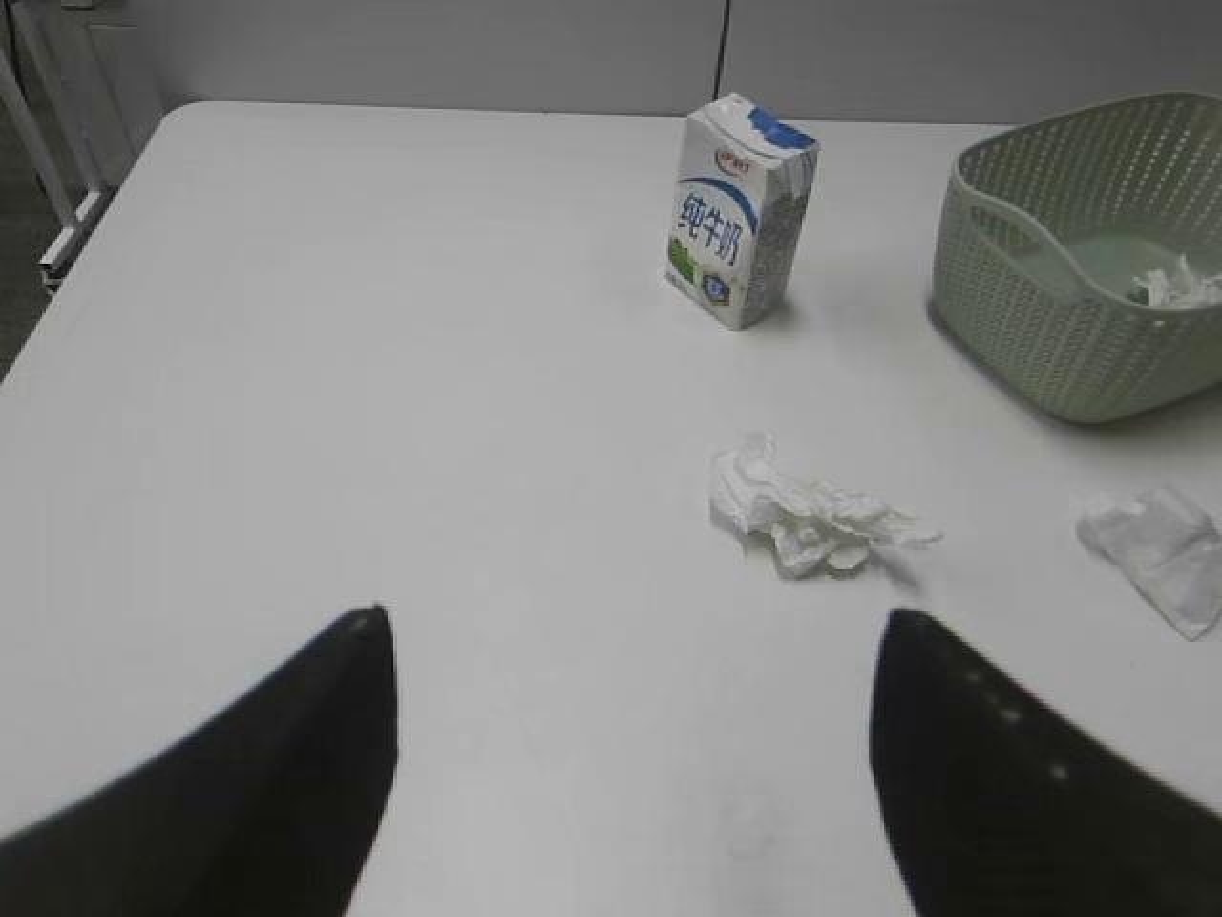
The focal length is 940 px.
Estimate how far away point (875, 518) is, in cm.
39.5
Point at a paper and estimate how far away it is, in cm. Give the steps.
Position in the image: (821, 526)
Endpoints: (785, 573), (834, 485)
Apparent size = √((834 − 785)² + (573 − 485)²) = 101 px
Physical size ≈ 4.5 cm
Distance = focal length × physical size / apparent size = 940 × 4.5 / 101 = 41.9 cm
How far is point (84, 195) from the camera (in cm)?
172.3
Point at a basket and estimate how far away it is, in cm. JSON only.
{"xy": [1079, 201], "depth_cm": 57.5}
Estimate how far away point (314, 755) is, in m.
0.093
